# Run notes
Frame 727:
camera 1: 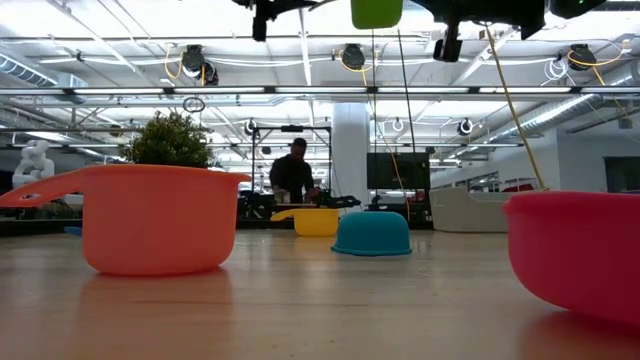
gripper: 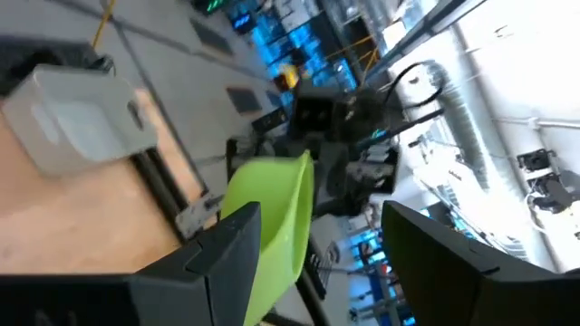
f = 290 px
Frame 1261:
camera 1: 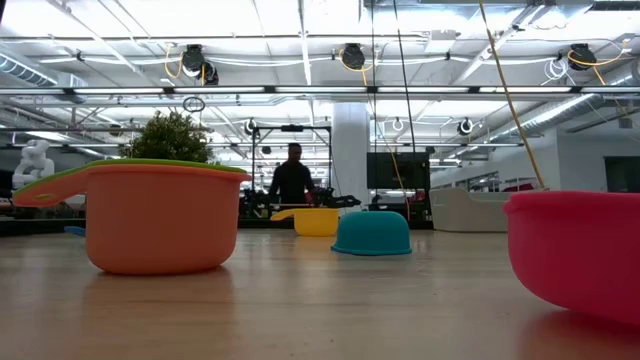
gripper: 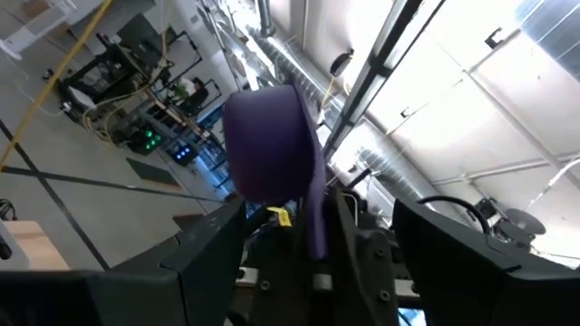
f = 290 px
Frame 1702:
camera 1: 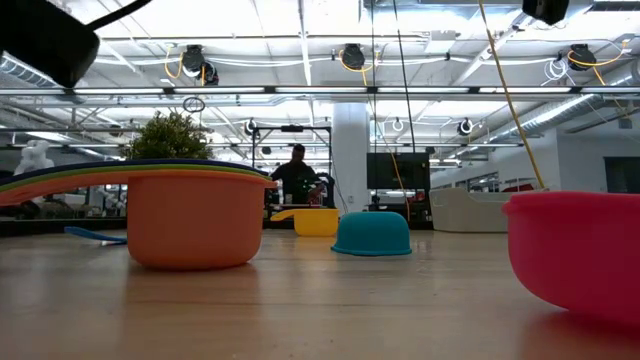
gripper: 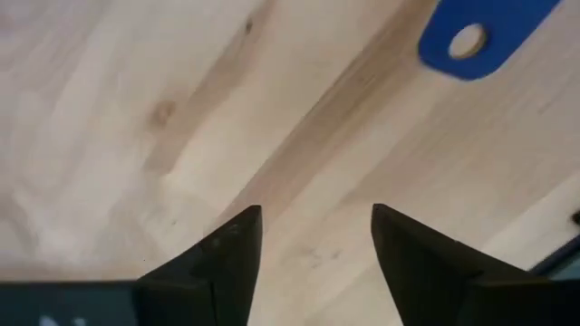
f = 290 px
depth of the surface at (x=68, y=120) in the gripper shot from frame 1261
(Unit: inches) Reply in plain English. The surface at (x=68, y=120) in the gripper shot from frame 1261 sits 131.4in from the camera.
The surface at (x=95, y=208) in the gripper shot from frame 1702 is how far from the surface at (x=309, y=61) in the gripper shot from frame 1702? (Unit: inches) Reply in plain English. The straight-line distance between the surface at (x=309, y=61) in the gripper shot from frame 1702 and the surface at (x=95, y=208) in the gripper shot from frame 1702 is 5.2in.
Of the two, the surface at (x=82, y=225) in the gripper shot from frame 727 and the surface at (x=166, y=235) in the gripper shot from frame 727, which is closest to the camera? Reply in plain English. Looking at the surface at (x=82, y=225) in the gripper shot from frame 727 and the surface at (x=166, y=235) in the gripper shot from frame 727, what sits nearer the lens is the surface at (x=82, y=225) in the gripper shot from frame 727.
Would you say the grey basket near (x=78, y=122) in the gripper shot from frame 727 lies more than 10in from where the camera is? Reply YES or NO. YES
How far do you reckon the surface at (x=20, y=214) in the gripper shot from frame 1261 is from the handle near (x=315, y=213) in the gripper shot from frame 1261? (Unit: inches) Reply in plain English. The Euclidean distance from the surface at (x=20, y=214) in the gripper shot from frame 1261 to the handle near (x=315, y=213) in the gripper shot from frame 1261 measures 96.5in.
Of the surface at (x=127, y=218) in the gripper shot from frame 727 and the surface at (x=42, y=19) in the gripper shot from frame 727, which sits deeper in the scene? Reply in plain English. Of the two, the surface at (x=127, y=218) in the gripper shot from frame 727 and the surface at (x=42, y=19) in the gripper shot from frame 727, the farther is the surface at (x=42, y=19) in the gripper shot from frame 727.
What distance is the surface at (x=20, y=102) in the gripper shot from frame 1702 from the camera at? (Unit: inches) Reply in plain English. The range from the camera to the surface at (x=20, y=102) in the gripper shot from frame 1702 is 5.1in.
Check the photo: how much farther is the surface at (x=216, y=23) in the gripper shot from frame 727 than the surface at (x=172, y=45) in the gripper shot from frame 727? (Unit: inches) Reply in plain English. The range offset of the surface at (x=216, y=23) in the gripper shot from frame 727 beyond the surface at (x=172, y=45) in the gripper shot from frame 727 is 70.0in.
